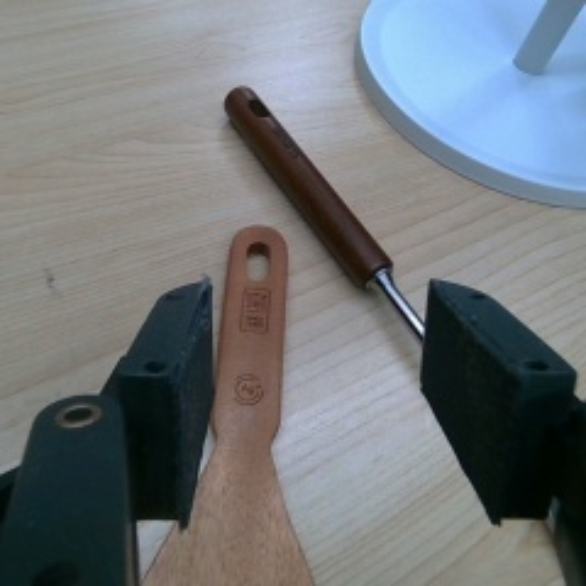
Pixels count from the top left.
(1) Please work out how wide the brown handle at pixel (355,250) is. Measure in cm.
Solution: Approx. 1.8 cm
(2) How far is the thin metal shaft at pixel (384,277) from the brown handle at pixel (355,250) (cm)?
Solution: Approx. 1.7 cm
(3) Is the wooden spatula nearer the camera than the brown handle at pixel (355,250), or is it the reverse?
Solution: The wooden spatula
